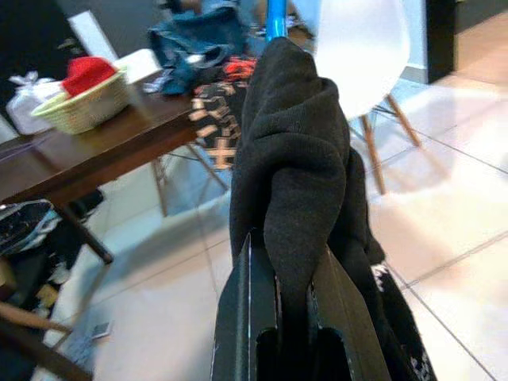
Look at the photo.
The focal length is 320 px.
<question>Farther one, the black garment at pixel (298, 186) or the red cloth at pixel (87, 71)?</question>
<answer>red cloth</answer>
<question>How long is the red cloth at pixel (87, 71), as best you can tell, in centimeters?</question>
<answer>12.9</answer>
